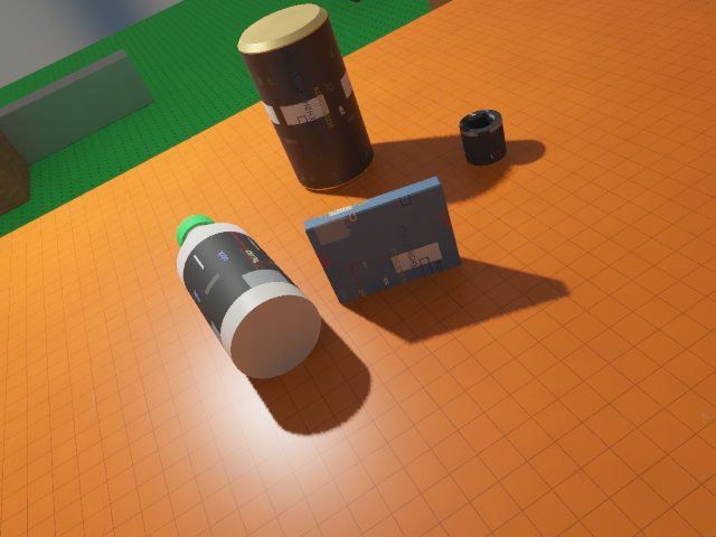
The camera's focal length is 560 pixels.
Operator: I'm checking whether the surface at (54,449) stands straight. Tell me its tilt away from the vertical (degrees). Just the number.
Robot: 90
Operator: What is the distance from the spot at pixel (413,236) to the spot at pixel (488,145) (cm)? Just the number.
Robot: 11.6
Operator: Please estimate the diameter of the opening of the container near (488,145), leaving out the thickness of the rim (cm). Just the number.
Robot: 2.0
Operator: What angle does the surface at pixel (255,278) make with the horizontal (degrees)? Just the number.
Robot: 19
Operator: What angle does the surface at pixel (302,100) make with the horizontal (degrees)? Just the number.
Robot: 90
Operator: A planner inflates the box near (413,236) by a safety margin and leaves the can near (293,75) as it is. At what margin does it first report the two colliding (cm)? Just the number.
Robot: 11.3
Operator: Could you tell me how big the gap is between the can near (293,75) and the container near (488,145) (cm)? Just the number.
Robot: 7.4
